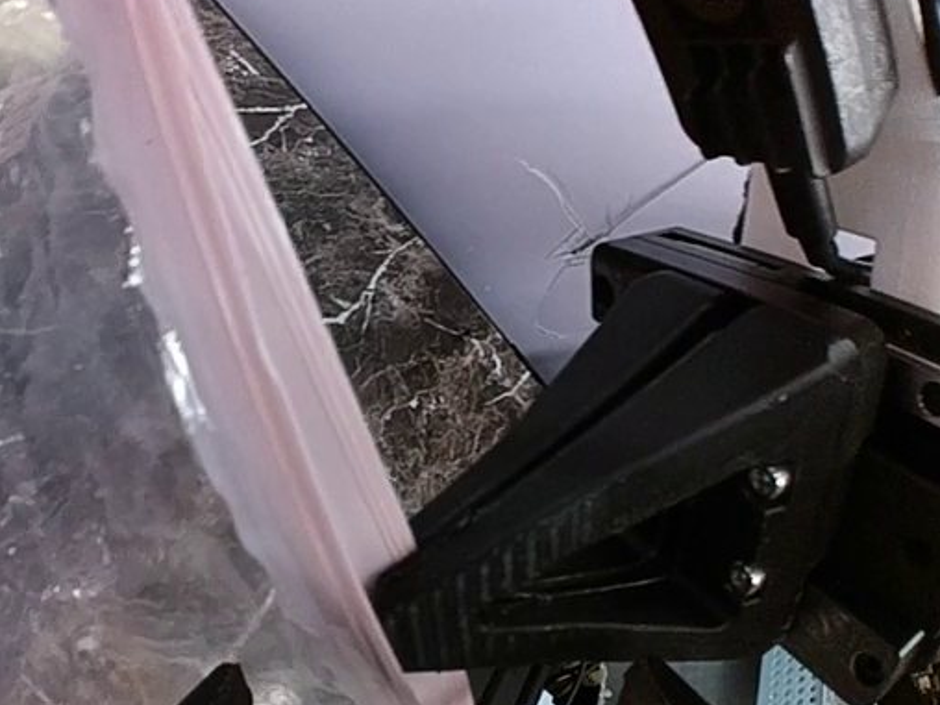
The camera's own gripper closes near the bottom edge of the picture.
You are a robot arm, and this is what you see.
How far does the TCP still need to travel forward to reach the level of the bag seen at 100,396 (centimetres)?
21.9 cm.
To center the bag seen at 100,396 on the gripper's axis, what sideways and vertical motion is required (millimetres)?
Left by 181 mm and down by 62 mm.
